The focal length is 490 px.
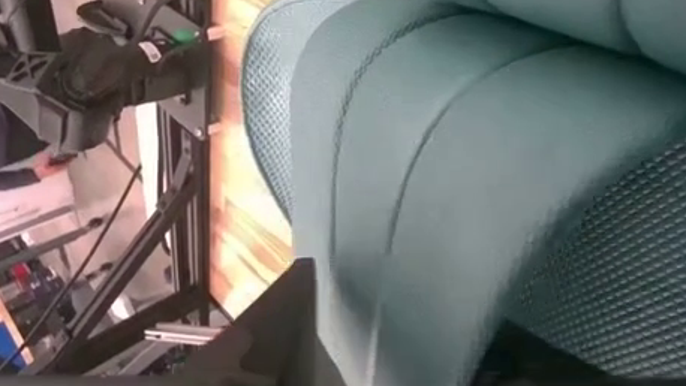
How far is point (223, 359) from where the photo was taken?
6.1 centimetres

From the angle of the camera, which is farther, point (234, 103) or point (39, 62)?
point (234, 103)

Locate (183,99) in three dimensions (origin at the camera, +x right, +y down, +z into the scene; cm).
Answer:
(-16.9, -9.9, 50.5)

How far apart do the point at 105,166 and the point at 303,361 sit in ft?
12.380

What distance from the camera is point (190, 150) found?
1.794 feet

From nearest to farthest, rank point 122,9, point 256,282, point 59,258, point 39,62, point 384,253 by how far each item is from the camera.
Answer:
point 384,253
point 39,62
point 122,9
point 256,282
point 59,258

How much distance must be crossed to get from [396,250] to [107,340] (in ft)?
2.093

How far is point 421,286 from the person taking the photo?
0.086 metres

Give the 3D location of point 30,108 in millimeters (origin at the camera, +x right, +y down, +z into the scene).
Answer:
(-267, -73, 397)

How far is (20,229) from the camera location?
12.174ft

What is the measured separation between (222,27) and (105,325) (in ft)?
1.378

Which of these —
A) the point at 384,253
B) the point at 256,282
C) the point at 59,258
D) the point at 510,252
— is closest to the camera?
the point at 510,252

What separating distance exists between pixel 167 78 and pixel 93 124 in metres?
0.086

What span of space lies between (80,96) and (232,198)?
20.6 centimetres

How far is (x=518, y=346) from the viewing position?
0.222 ft

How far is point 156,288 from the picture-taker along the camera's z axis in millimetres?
689

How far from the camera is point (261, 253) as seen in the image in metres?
0.570

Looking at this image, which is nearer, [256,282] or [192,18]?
[192,18]

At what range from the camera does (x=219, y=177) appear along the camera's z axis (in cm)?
56.6

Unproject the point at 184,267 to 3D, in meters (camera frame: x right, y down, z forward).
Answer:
(-0.237, 0.111, 0.714)

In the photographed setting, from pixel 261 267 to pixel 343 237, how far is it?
1.621 ft

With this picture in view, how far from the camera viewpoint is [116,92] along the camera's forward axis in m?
0.438
